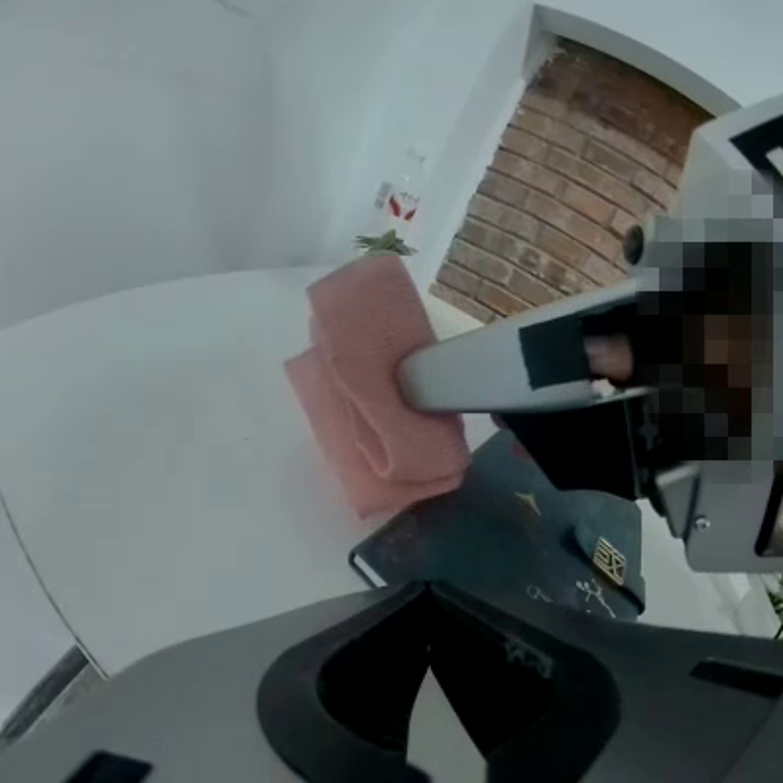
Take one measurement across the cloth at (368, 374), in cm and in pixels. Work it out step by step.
Actual size ~ 10.8 cm
Edge pixels: (330, 274), (416, 500)
Size in pixels = sqrt((416 - 330)**2 + (500 - 274)**2) = 242 px
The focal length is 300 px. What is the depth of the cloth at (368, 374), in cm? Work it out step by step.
Distance from the camera = focal length * actual size / size in pixels = 300 * 10.8 / 242 = 13.4 cm
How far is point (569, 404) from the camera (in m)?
0.084
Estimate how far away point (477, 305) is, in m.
0.694
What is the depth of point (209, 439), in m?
0.128
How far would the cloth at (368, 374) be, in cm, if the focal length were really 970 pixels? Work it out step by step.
Distance from the camera = focal length * actual size / size in pixels = 970 * 10.8 / 242 = 43.3 cm
